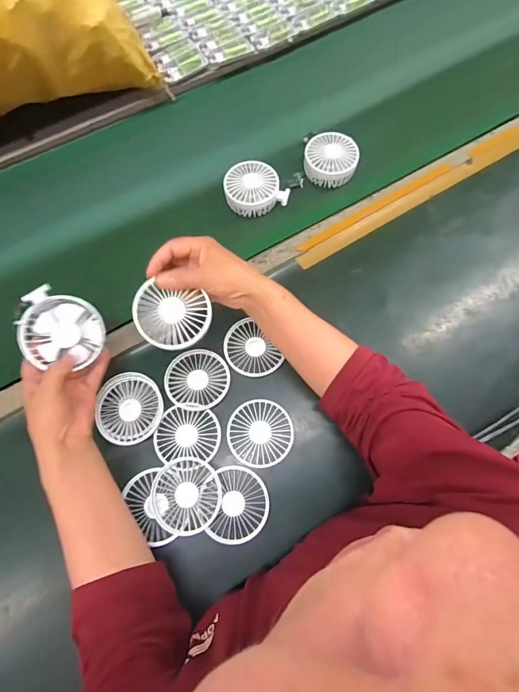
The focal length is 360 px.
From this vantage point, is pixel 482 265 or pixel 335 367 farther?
pixel 482 265

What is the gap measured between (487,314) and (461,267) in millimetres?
85

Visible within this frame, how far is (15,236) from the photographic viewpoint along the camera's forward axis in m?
0.694

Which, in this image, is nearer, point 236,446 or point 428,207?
point 236,446

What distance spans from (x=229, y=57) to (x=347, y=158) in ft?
1.164

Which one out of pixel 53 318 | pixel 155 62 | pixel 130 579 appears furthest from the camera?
pixel 155 62

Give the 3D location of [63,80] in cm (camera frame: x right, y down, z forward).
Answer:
(-34.5, -46.7, 62.4)

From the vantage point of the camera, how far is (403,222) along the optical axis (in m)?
0.572

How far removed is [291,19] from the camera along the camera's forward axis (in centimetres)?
72.8

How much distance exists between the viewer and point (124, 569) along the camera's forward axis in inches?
15.16

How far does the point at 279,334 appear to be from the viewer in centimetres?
43.2

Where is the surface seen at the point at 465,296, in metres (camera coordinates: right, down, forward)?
(0.311, -0.074, 0.536)

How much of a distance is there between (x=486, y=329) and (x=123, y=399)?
0.525 m

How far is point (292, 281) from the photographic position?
550 mm

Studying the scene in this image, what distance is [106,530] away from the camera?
387 millimetres

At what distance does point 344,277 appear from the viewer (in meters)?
0.563

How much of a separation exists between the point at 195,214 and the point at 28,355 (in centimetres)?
35.6

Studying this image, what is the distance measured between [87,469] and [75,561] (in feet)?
0.294

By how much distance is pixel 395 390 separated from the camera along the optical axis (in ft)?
1.298

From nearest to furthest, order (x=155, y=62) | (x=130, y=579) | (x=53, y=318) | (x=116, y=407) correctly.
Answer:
1. (x=130, y=579)
2. (x=53, y=318)
3. (x=116, y=407)
4. (x=155, y=62)

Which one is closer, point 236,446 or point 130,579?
point 130,579

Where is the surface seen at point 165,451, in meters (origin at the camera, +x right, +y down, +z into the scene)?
(-0.125, 0.139, 0.470)

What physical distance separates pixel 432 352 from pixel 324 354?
208 mm
